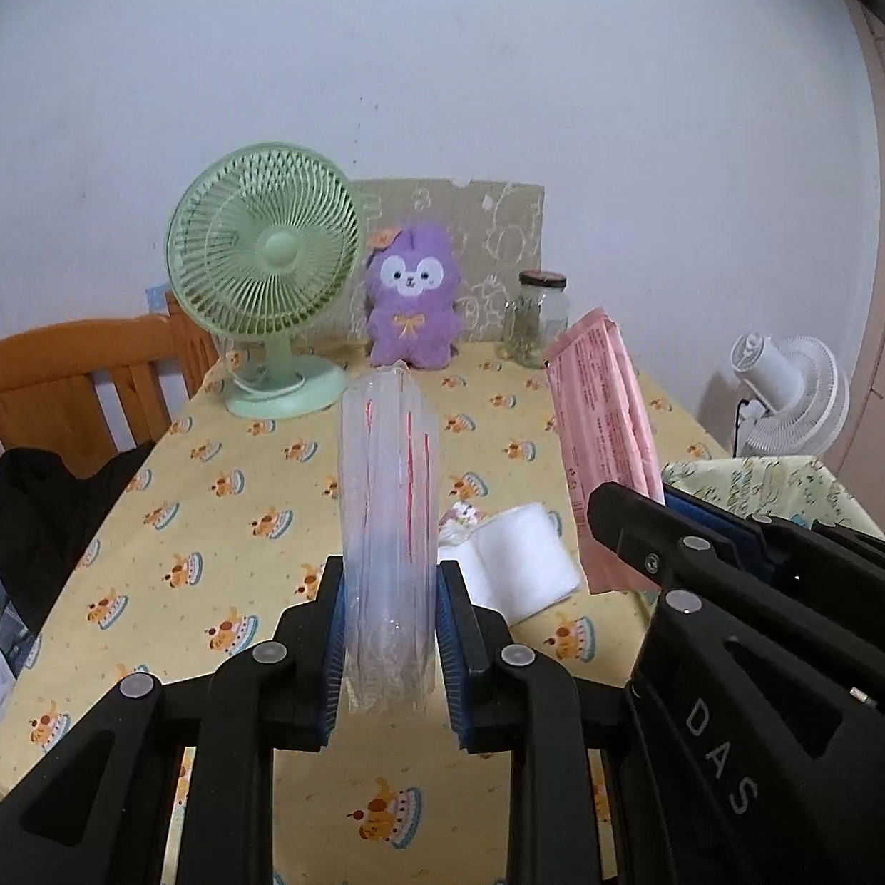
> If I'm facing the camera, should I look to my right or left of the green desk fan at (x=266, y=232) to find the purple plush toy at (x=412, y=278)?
left
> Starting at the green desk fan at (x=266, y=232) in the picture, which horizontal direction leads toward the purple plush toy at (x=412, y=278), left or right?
right
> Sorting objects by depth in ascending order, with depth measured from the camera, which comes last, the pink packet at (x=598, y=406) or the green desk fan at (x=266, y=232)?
the green desk fan
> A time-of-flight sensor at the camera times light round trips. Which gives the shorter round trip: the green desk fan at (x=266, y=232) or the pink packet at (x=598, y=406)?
the pink packet
